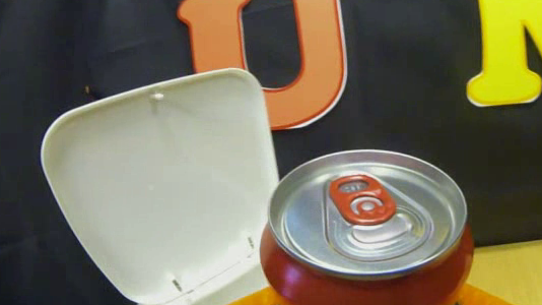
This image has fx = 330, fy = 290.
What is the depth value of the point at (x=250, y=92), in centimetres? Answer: about 27.5 cm
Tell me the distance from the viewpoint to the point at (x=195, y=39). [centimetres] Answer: about 51.9 cm
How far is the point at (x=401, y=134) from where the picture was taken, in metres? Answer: about 0.434 m
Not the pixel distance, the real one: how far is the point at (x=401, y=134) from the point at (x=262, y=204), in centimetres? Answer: about 24.5 cm
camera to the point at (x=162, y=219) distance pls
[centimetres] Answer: about 24.9 cm
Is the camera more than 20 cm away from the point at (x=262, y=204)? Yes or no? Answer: yes
